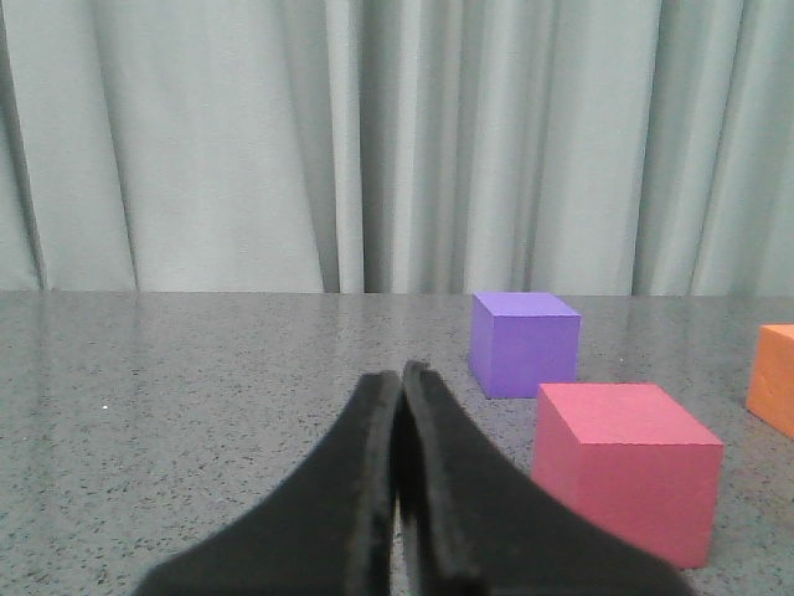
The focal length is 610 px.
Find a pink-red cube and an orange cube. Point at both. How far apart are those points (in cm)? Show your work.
Pink-red cube: at (627, 469), depth ~ 24.7 cm
Orange cube: at (776, 376), depth ~ 38.9 cm
Difference across the image ~ 14.8 cm
Depth difference = 38.9 - 24.7 = 14.2 cm
Straight-line distance = sqrt(difference across the image**2 + depth difference**2) = sqrt(14.8**2 + 14.2**2) = 20.5 cm
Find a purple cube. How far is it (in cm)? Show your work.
Location: (524, 344)
Opposite edges: (470, 345), (578, 345)
Span in the image = 578 - 470 = 108 px
True span ~ 8.0 cm
Depth = focal length * true span / span in the image = 610 * 8.0 / 108 = 45.2 cm
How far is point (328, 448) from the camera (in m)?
0.086
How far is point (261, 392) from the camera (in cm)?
41.8
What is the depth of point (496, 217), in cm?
67.2
